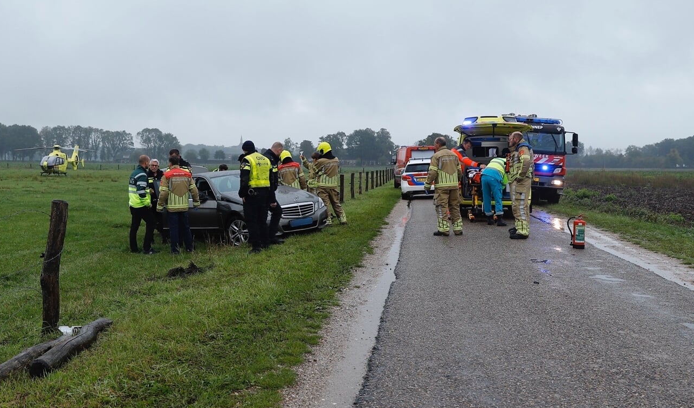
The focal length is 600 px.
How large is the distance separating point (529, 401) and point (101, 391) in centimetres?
303

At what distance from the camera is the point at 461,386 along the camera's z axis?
4588 mm

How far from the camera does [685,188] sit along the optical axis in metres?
39.9

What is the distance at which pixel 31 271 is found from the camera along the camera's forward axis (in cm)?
1032

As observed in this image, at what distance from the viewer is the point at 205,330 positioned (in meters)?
5.73

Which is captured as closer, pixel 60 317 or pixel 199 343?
pixel 199 343

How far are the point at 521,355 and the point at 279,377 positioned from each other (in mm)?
2121

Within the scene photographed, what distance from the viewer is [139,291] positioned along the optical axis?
8.30m

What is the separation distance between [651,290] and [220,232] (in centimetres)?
809

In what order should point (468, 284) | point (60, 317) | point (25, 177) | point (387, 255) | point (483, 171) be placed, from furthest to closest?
point (25, 177) → point (483, 171) → point (387, 255) → point (468, 284) → point (60, 317)

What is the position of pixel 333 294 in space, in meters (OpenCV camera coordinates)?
(-0.18, 1.16, 7.70)

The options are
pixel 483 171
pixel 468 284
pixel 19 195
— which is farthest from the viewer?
pixel 19 195

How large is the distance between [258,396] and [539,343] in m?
2.75

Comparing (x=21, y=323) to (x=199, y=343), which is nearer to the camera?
(x=199, y=343)

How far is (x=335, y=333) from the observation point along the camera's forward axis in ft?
19.7

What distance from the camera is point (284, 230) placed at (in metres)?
12.6

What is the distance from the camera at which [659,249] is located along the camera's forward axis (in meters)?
11.5

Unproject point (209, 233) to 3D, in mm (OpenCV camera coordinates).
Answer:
(-2995, 645, 12787)

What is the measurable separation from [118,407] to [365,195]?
23.3 meters

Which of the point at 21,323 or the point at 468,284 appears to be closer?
the point at 21,323

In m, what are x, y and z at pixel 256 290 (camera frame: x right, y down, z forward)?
(-1.13, 1.08, 7.36)

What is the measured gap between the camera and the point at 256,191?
11300 millimetres

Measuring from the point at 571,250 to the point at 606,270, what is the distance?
73.7 inches
